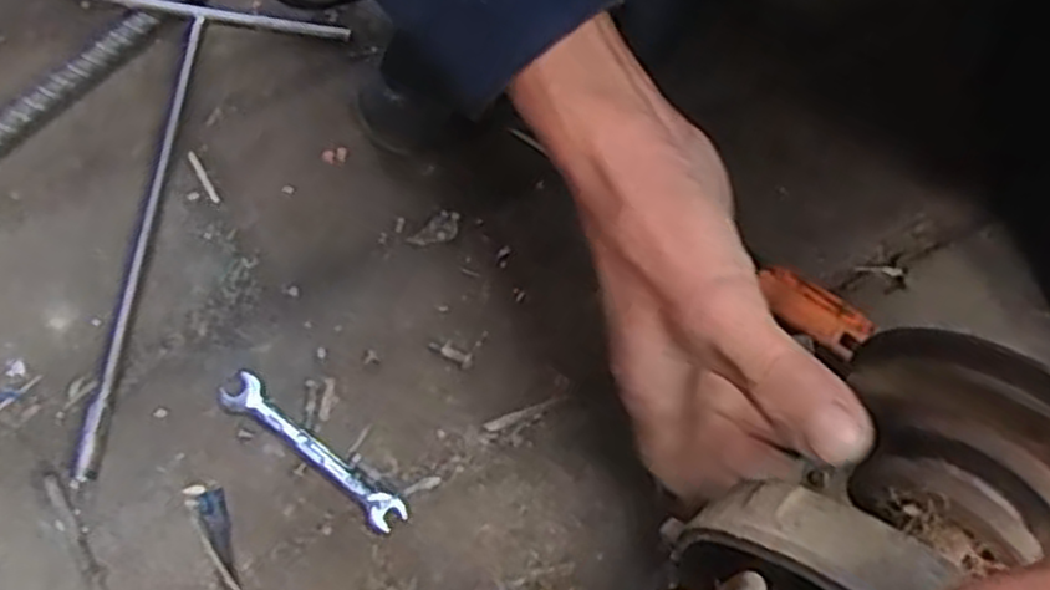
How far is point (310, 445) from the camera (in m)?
0.457
